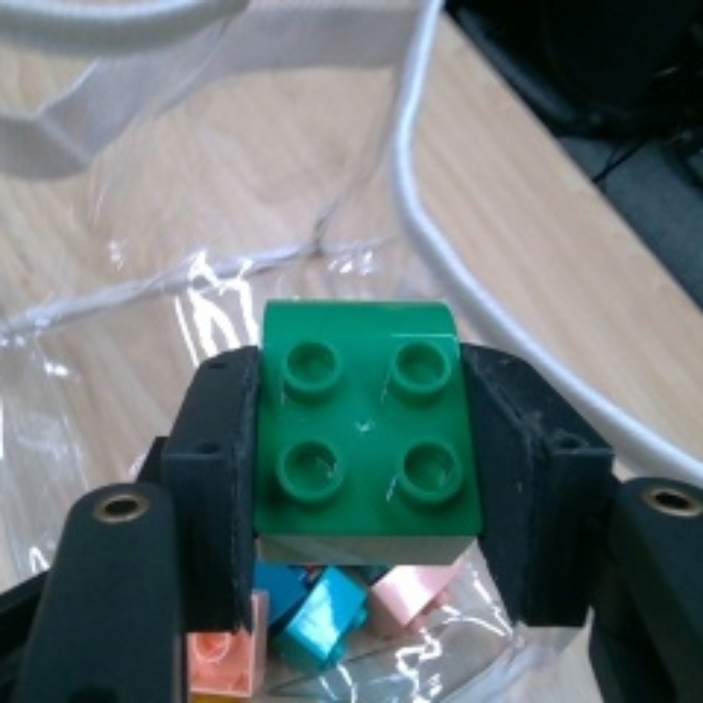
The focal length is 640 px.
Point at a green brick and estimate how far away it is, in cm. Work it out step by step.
Pixel: (364, 464)
Endpoints: (367, 303), (367, 563)
Span in pixels = 563 - 303 = 260 px
Actual span: about 3.9 cm
Depth = focal length * actual span / span in pixels = 640 * 3.9 / 260 = 9.6 cm
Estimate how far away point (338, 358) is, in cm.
9.2
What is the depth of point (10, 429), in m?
0.288
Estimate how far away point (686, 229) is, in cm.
152.3
